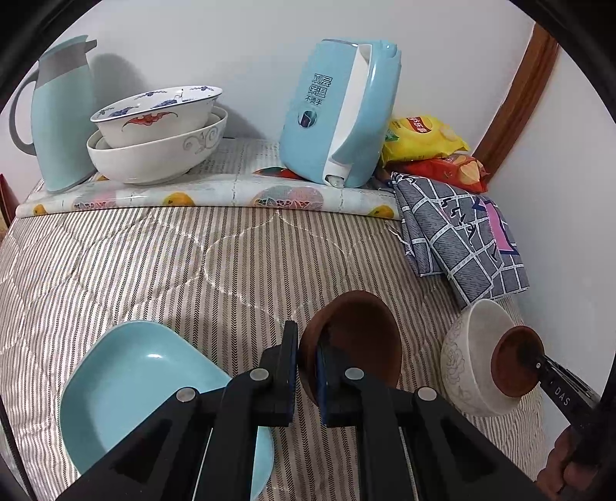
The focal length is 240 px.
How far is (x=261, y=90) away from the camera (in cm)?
30.1

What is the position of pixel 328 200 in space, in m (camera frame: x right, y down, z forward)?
(0.028, -0.077, 0.265)

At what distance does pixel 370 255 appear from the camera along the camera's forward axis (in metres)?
0.264

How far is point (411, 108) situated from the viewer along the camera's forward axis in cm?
35.5

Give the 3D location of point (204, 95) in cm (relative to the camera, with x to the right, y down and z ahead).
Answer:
(-14.3, -24.7, 25.0)

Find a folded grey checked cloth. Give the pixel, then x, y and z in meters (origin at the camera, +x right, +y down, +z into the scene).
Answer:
[462, 239], at (0.179, -0.033, 0.224)

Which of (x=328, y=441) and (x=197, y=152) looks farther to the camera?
(x=197, y=152)

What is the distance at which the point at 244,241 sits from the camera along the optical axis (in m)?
0.232

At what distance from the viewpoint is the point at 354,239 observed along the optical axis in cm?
27.1

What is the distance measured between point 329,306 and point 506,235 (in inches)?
15.91

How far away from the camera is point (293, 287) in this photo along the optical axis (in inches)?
8.59

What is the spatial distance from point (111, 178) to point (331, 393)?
29.8 cm

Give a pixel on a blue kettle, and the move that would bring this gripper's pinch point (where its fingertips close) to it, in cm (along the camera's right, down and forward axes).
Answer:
(339, 112), offset (4.0, -21.0, 9.2)

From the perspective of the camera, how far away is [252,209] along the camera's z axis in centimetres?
26.1

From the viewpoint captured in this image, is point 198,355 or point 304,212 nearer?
point 198,355

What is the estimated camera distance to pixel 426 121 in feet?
1.058

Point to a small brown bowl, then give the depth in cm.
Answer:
(357, 339), 13.7 cm

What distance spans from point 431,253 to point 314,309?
0.161m

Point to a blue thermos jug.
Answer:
(57, 115)

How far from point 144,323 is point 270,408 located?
0.114m

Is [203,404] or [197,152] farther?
[197,152]
